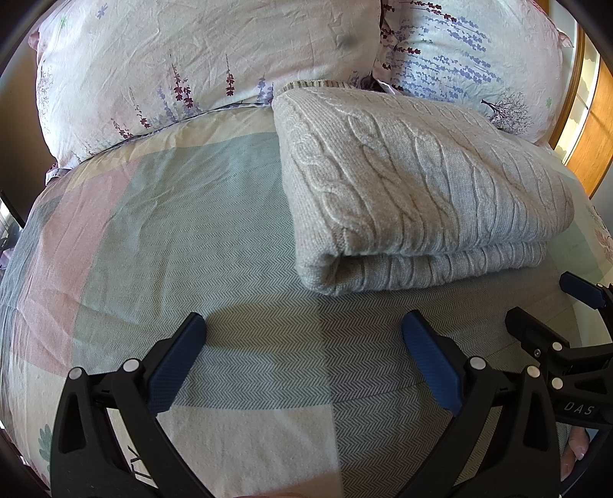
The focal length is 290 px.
<question>Identify whichever of the spot at column 193, row 400 and the spot at column 150, row 378 lies farther from the camera.</question>
<answer>the spot at column 193, row 400</answer>
<question>What is the depth value of the spot at column 428, row 272? Round it.</question>
<answer>0.13 m</answer>
<question>Where in the image can you see the bedspread?</question>
<answer>column 153, row 230</answer>
